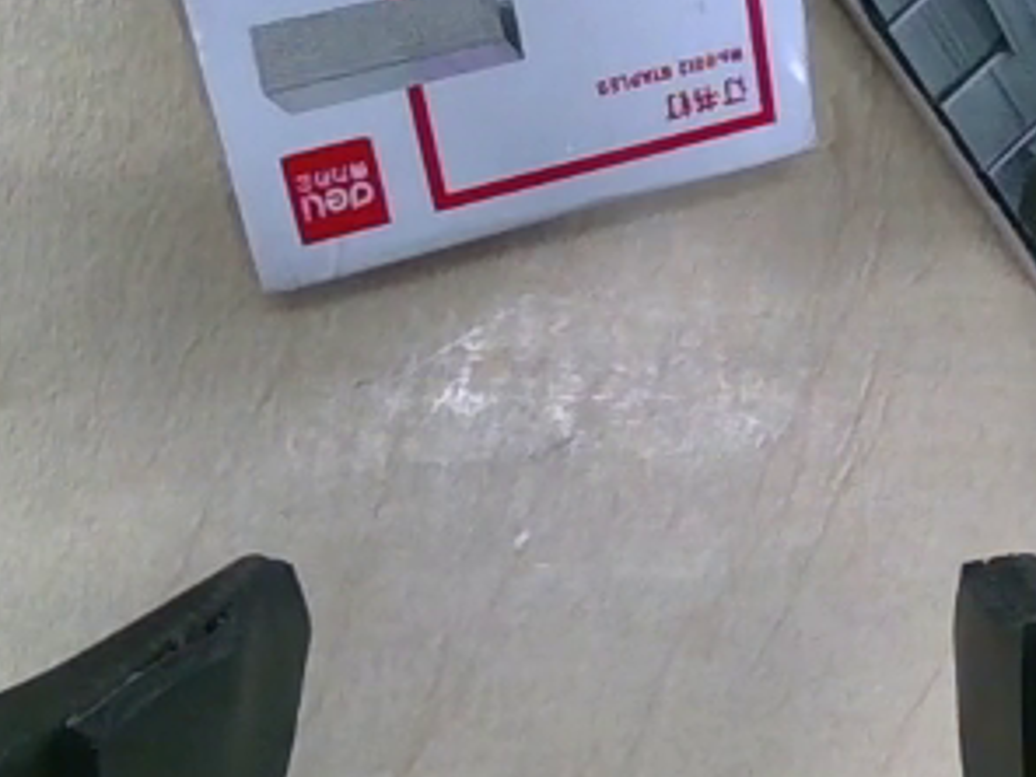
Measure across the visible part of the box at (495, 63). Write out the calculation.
Actual size ~ 6.7 cm
Opposite edges: (216, 113), (799, 9)
Size in the image = sqrt((799 - 216)**2 + (113 - 9)**2) = 592 px
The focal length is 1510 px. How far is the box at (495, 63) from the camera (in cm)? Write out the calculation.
Depth = focal length * actual size / size in the image = 1510 * 6.7 / 592 = 17.1 cm
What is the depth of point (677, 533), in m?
0.21
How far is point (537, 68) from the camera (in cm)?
16.8
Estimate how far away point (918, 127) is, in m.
0.21
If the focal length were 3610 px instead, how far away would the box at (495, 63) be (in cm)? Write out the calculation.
Depth = focal length * actual size / size in the image = 3610 * 6.7 / 592 = 40.9 cm
